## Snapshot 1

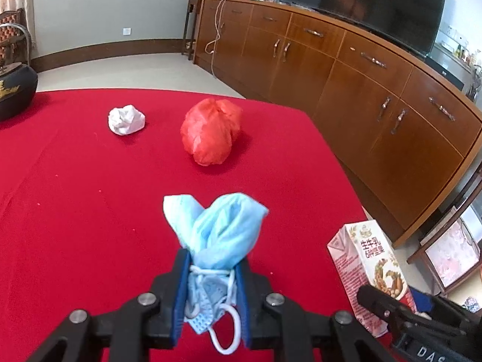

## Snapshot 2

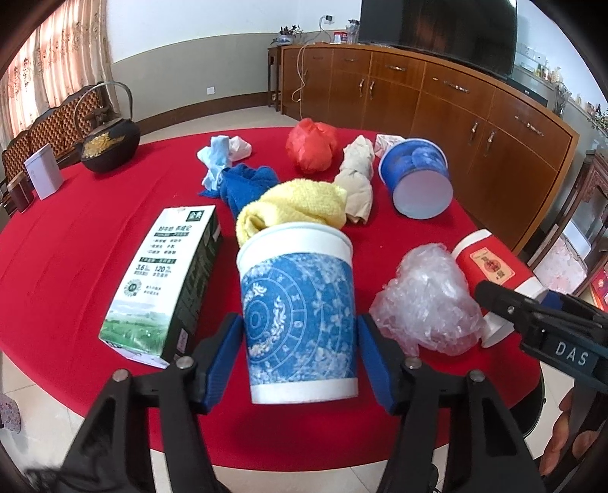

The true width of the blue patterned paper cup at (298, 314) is 0.05m.
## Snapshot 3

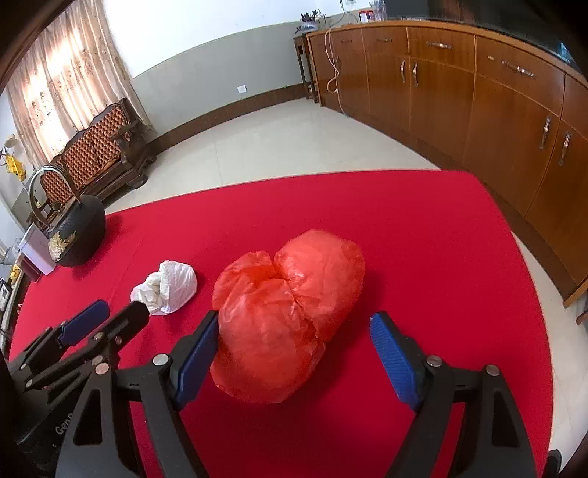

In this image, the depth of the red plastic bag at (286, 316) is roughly 0.09m.
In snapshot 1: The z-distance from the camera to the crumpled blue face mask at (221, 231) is 0.10m.
